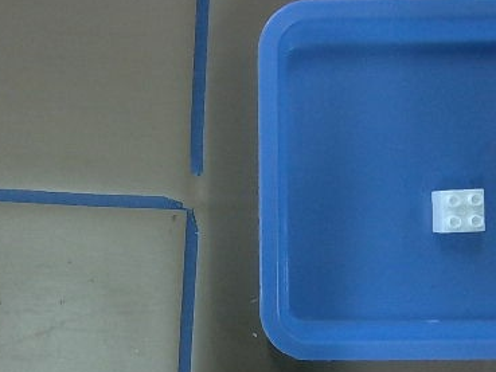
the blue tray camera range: 483 mm.
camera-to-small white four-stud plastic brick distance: 466 mm.
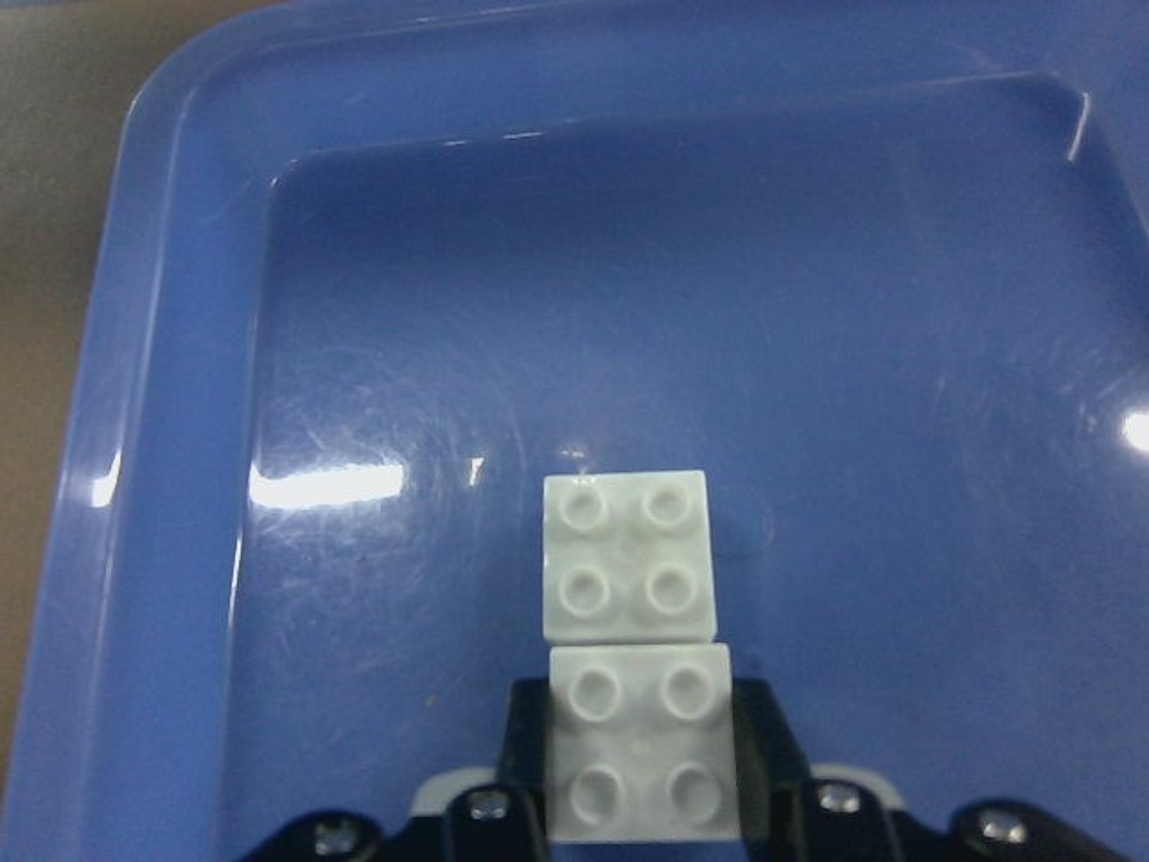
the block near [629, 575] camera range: 155 mm.
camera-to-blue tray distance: 213 mm.
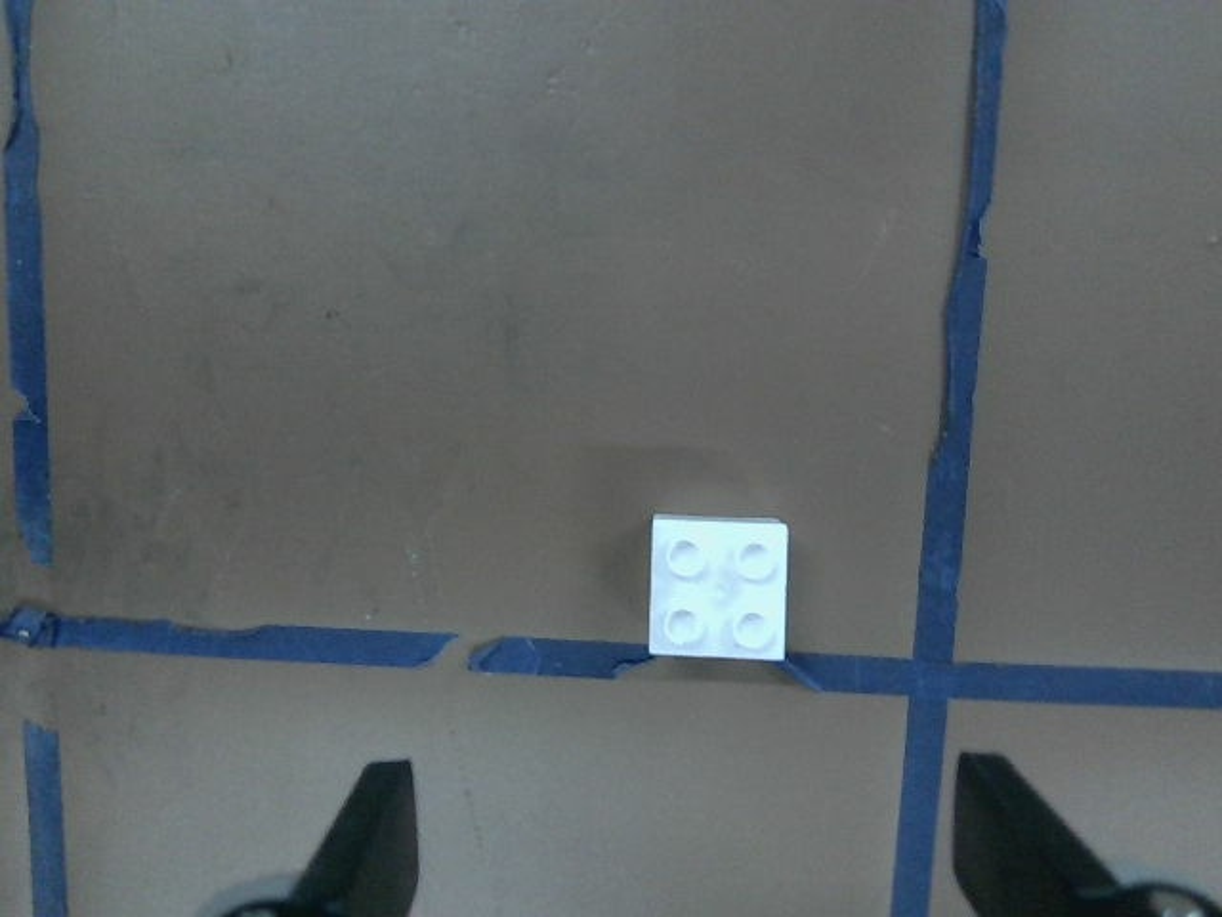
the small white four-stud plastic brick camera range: 206 mm.
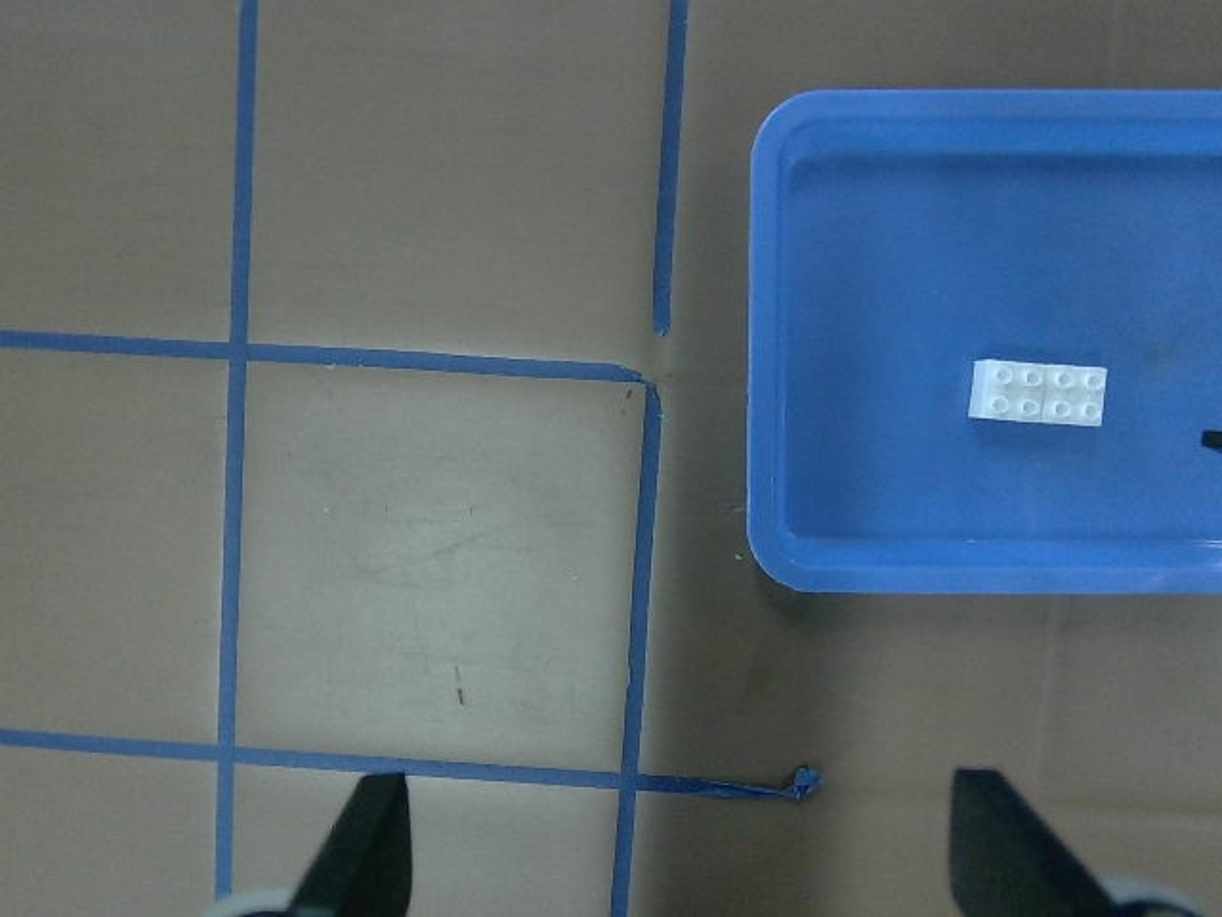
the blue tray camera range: 493 mm.
